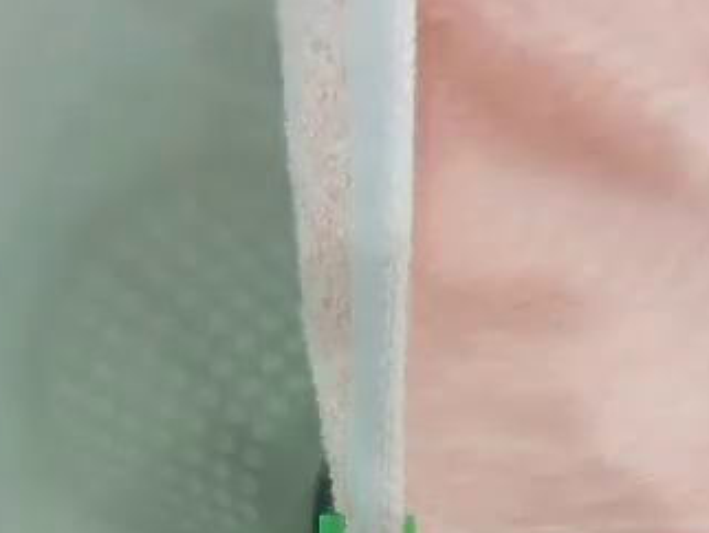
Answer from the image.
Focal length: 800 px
point x=254, y=525 z distance from camera:
53.8 cm
distance from camera to point x=47, y=516:
48.0 cm
point x=49, y=300 camera range:
46.8 cm
spatial distance point x=254, y=525 to point x=1, y=42:
36.5 cm
point x=142, y=18 camera range:
46.9 cm
depth reading for point x=1, y=42:
43.8 cm
measured distance point x=47, y=516 to point x=142, y=18:
32.7 cm
